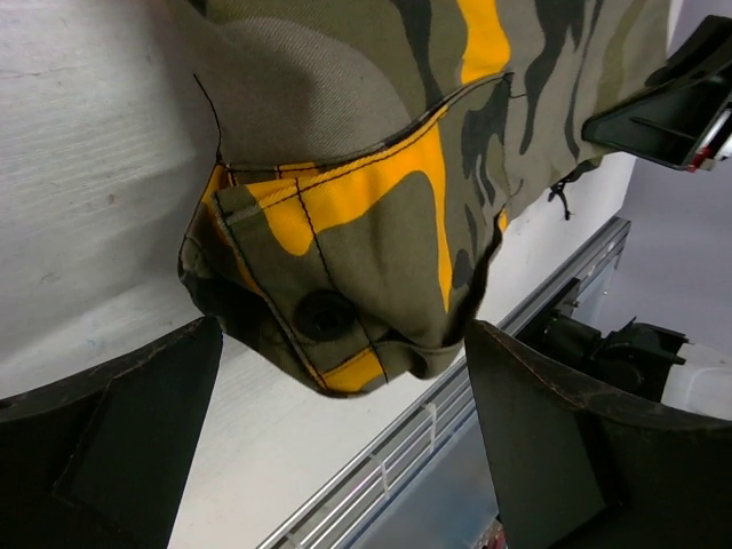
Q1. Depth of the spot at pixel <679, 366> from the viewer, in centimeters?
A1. 45.4 centimeters

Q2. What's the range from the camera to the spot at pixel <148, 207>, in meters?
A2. 0.157 meters

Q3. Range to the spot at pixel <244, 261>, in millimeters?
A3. 132 millimeters

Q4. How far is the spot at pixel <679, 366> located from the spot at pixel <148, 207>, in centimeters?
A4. 51.5 centimeters

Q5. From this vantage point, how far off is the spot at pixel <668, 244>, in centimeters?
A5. 69.8 centimeters

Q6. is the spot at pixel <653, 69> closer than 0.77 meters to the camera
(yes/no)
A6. Yes

